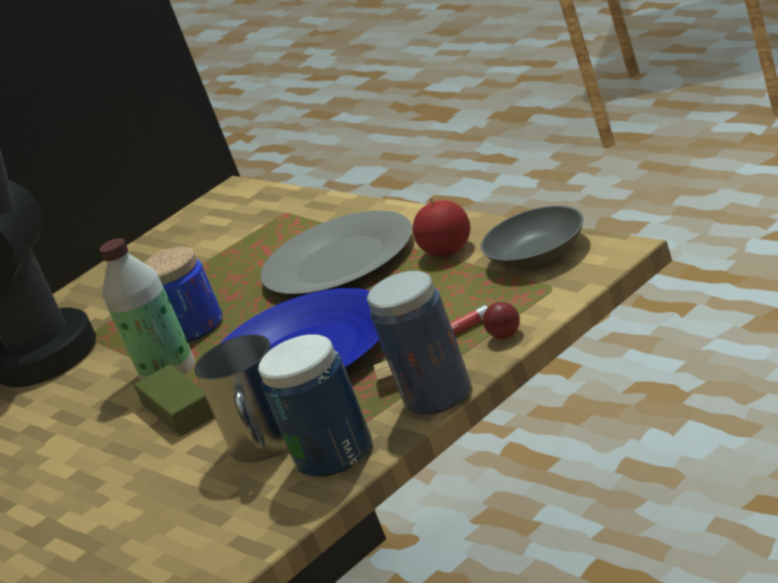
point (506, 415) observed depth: 3.12 metres
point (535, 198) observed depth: 3.86 metres
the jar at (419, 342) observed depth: 1.79 metres
